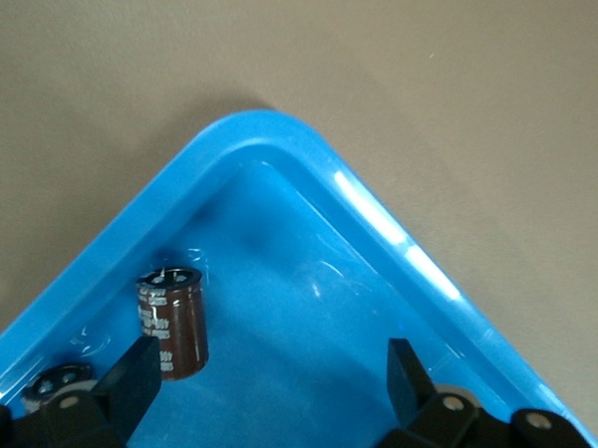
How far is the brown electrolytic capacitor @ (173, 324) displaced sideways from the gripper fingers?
left by 44mm
